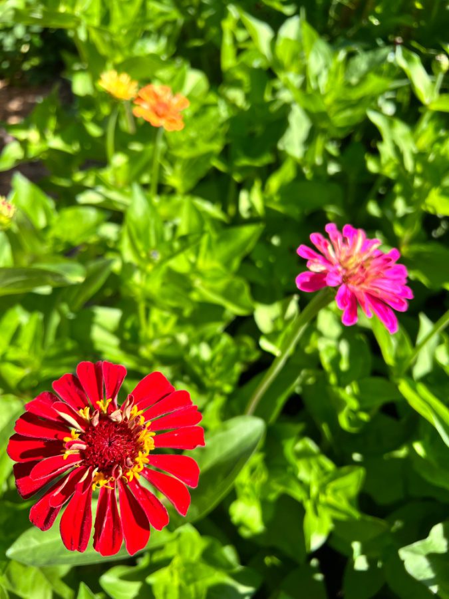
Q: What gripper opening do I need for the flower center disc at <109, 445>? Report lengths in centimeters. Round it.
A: Roughly 2 cm
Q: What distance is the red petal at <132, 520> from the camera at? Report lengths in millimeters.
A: Roughly 308 mm
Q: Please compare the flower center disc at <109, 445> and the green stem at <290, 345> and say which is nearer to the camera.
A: The flower center disc
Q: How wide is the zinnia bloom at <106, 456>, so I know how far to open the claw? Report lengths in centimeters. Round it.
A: Roughly 7 cm
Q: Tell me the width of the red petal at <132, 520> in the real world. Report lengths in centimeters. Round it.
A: Roughly 1 cm
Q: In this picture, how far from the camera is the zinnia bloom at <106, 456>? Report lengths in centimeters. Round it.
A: Roughly 31 cm
